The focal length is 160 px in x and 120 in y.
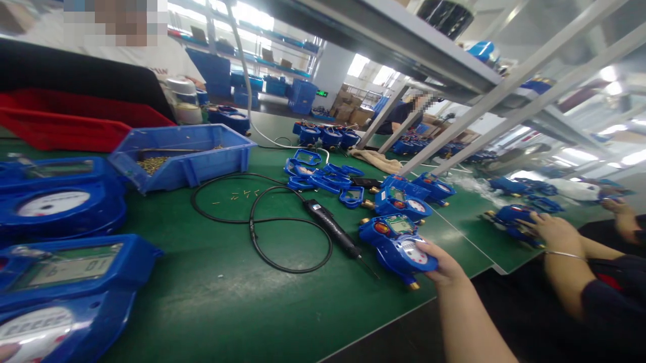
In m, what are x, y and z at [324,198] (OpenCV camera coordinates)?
(0.026, 0.069, 0.495)

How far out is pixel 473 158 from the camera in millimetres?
1469

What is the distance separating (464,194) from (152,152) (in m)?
1.315

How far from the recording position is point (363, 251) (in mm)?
367

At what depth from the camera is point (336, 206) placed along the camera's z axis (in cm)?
47.9

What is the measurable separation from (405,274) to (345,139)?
764 millimetres

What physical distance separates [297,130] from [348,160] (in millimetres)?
303

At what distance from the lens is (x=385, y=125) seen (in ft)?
5.599

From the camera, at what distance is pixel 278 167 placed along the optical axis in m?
0.625

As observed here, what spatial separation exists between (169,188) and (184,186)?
2.9cm

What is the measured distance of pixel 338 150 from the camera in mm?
856

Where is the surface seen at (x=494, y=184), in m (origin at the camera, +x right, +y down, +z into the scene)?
(1.246, 0.024, 1.112)

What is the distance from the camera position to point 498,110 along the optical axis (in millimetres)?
522

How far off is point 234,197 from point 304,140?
18.12 inches

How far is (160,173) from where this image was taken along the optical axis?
30.4 centimetres

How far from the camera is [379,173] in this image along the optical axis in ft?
2.468

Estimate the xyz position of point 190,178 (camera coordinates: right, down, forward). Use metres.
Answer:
(-0.285, -0.011, 0.363)

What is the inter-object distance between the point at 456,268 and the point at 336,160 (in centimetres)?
60.8
